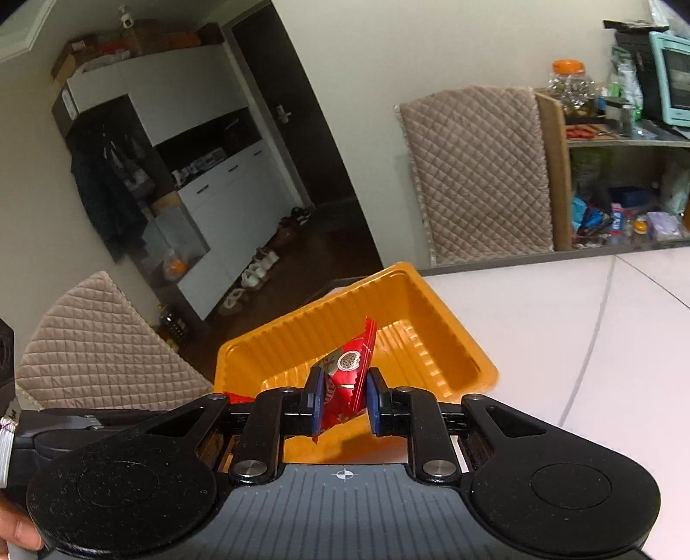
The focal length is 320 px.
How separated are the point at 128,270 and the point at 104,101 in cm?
117.2

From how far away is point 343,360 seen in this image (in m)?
0.141

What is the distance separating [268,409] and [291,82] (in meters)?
3.075

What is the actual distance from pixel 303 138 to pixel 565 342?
2965 millimetres

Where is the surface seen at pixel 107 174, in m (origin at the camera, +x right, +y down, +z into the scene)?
(-1.537, -0.798, 1.560)

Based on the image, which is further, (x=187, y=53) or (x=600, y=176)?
(x=187, y=53)

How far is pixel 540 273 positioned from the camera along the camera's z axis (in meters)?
0.388

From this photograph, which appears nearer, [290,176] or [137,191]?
[137,191]

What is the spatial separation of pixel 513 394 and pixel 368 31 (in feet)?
3.863

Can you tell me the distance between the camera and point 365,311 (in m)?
0.407

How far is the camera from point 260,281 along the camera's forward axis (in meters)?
2.324

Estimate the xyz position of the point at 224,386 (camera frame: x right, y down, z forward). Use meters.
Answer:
(-0.141, 0.104, 0.349)

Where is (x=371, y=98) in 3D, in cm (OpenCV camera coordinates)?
(10.0, -73.4, 101.9)

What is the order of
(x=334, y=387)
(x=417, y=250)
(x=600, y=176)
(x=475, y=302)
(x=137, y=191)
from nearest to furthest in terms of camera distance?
(x=334, y=387) → (x=475, y=302) → (x=600, y=176) → (x=417, y=250) → (x=137, y=191)

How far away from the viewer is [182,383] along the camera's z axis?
879 mm

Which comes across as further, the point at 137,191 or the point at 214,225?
the point at 214,225

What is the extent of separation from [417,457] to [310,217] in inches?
122.12

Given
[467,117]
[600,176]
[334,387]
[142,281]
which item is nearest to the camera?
[334,387]

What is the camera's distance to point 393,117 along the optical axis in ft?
3.441

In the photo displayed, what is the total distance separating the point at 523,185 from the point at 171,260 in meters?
2.122

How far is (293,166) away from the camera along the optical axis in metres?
2.952

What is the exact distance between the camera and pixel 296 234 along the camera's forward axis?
2.813 meters

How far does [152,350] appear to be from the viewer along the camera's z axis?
81.1 centimetres
